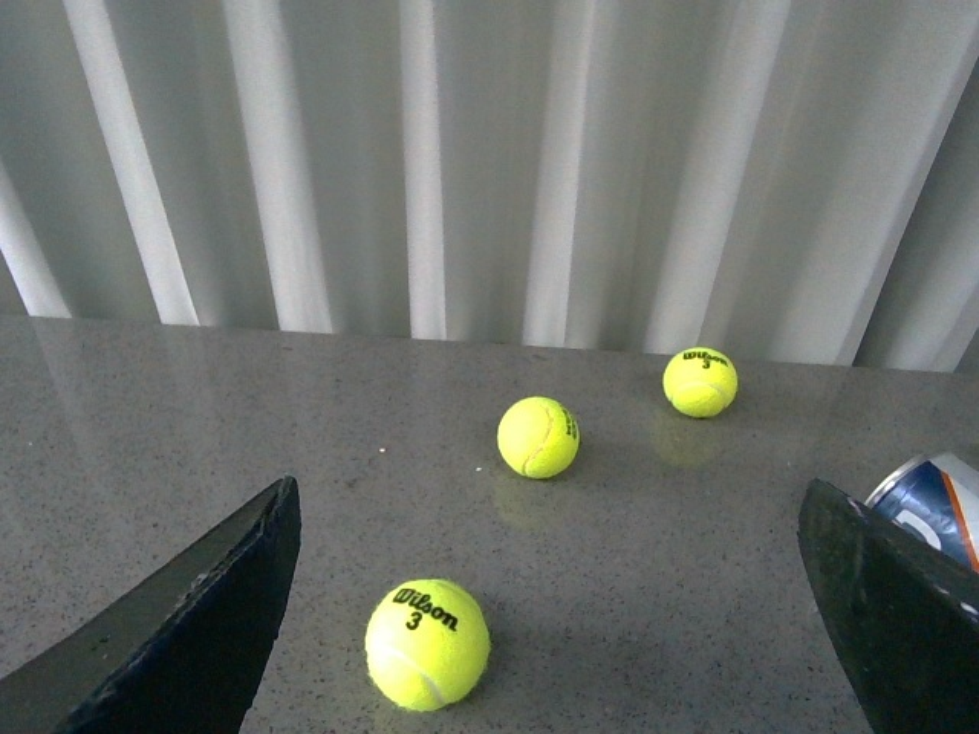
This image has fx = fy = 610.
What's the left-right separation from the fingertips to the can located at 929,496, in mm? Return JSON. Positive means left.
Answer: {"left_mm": -218}
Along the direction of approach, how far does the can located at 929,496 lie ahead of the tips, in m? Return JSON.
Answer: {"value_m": 0.161}
